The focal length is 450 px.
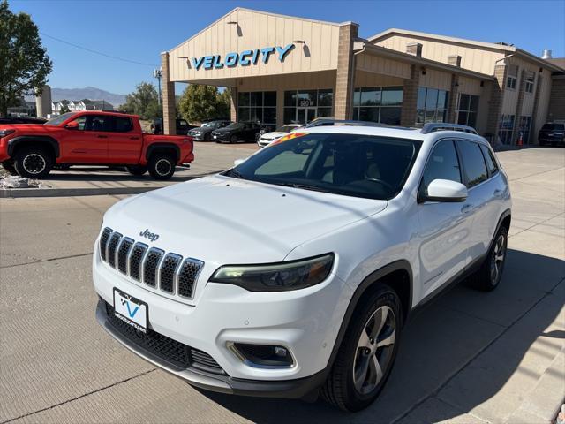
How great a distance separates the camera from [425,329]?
3.99m

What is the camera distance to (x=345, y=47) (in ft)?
61.3

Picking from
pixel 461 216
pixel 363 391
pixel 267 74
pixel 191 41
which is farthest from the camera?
pixel 191 41

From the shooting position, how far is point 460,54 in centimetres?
3180

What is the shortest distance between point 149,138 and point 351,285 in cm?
1070

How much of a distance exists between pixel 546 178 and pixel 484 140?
42.8 ft

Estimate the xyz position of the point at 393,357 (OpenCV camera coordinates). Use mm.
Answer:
(730, 957, 2971)

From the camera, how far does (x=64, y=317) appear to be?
3.83m

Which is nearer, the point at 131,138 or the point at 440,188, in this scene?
the point at 440,188

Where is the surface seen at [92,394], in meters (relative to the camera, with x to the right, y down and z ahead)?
(-1.19, 1.14, 2.82)

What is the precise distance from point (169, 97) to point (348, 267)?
1143 inches

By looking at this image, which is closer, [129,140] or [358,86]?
[129,140]

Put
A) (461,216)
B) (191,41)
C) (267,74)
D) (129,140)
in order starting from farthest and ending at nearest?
(191,41) > (267,74) > (129,140) > (461,216)

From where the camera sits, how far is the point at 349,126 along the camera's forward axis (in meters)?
4.09

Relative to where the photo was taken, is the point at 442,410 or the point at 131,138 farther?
the point at 131,138

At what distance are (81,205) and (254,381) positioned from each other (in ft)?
24.7

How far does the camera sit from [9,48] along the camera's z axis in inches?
1209

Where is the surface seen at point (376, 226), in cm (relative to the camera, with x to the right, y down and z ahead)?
(56, 9, 270)

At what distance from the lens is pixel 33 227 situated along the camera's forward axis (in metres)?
6.73

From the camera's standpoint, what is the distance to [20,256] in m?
5.32

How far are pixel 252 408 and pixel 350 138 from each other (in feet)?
7.37

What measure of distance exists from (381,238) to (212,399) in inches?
57.9

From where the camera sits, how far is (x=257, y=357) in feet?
7.45
